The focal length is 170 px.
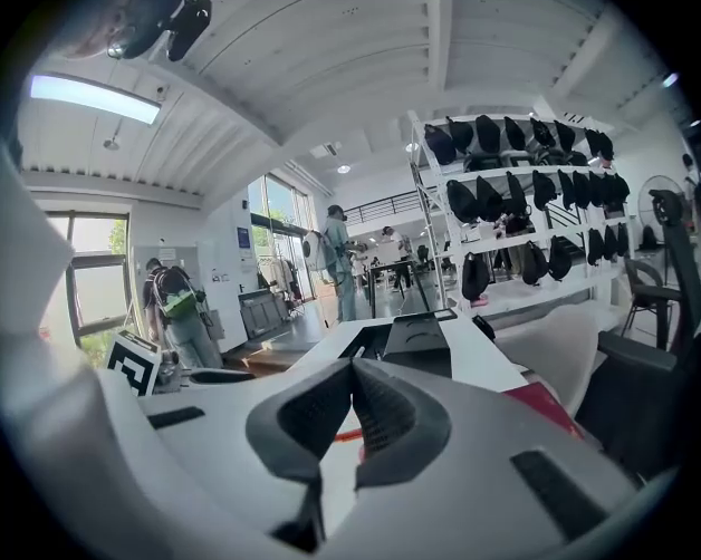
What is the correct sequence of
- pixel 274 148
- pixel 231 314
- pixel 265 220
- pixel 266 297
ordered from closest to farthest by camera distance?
pixel 274 148
pixel 231 314
pixel 266 297
pixel 265 220

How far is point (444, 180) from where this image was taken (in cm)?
78.0

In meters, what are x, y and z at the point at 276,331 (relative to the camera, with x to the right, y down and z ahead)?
(-1.266, 0.889, 2.675)

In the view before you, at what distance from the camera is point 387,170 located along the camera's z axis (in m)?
4.913

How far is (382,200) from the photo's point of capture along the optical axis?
5.065 meters

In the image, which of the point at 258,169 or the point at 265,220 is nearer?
the point at 258,169

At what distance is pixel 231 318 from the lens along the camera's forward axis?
2165mm

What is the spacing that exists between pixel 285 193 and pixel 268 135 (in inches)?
152.44

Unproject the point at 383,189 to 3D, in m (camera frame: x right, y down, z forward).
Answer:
(1.083, -3.007, 5.064)

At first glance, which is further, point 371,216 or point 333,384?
point 371,216

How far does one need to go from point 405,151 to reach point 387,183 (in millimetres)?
1291

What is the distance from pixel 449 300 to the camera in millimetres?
1318

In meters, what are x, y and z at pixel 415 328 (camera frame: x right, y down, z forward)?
(0.178, 0.133, 0.432)

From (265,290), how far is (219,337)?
1.240 metres

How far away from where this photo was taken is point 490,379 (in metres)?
0.239

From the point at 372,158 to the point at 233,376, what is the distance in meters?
6.303

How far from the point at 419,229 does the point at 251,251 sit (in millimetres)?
4641

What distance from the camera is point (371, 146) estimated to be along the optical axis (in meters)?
4.450

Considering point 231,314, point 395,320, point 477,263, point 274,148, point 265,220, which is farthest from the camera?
point 265,220

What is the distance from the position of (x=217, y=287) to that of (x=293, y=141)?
2192 mm

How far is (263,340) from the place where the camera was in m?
2.279

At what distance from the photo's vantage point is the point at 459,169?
108.1 cm

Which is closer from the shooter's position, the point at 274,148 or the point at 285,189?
the point at 274,148
